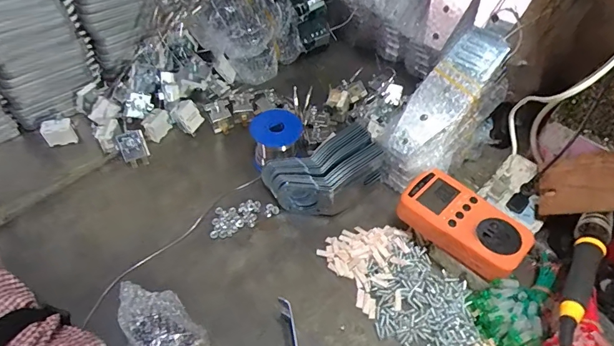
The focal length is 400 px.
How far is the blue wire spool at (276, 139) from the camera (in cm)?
52.3
